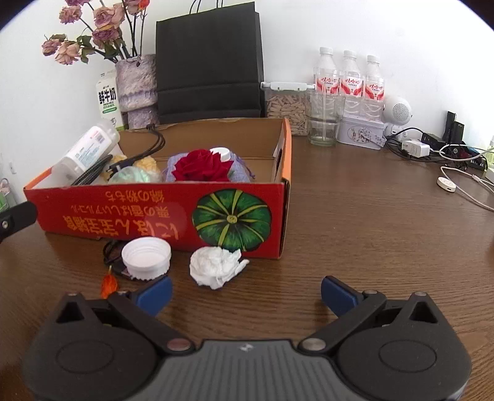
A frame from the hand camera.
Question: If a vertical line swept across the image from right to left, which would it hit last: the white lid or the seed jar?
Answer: The white lid.

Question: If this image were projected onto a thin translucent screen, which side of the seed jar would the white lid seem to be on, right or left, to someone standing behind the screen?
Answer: Right.

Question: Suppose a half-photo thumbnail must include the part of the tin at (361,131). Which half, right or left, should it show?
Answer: Right.

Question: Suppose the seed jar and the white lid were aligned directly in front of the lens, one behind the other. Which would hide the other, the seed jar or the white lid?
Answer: The white lid.

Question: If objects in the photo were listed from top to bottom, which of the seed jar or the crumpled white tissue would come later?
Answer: The crumpled white tissue.

